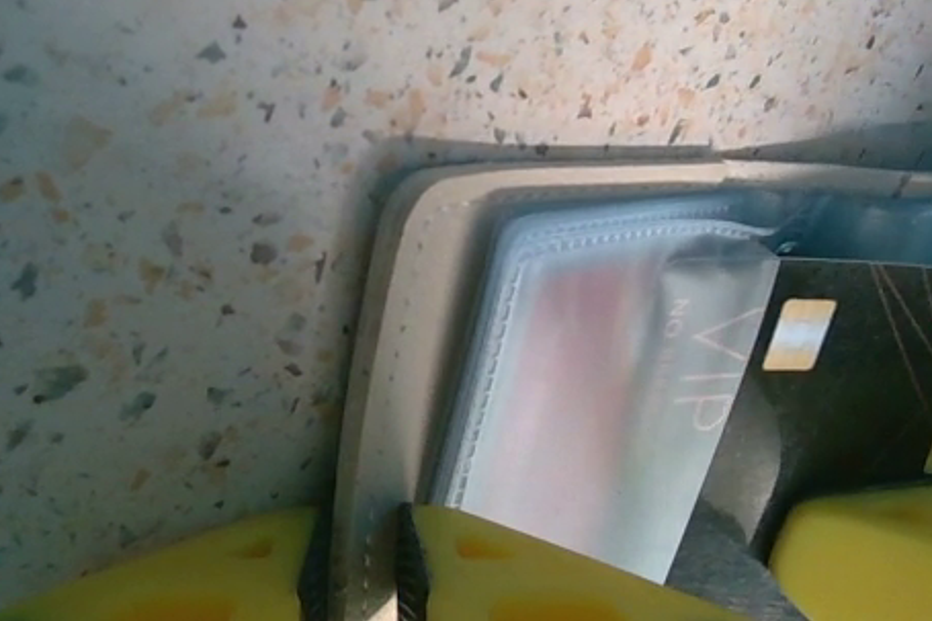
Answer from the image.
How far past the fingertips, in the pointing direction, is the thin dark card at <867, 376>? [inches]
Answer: The remaining forward travel before the fingers are even with the thin dark card at <867, 376> is 1.2 inches.
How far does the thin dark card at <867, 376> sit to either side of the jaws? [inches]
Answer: The off-center distance of the thin dark card at <867, 376> from the gripper centerline is 2.9 inches to the right.
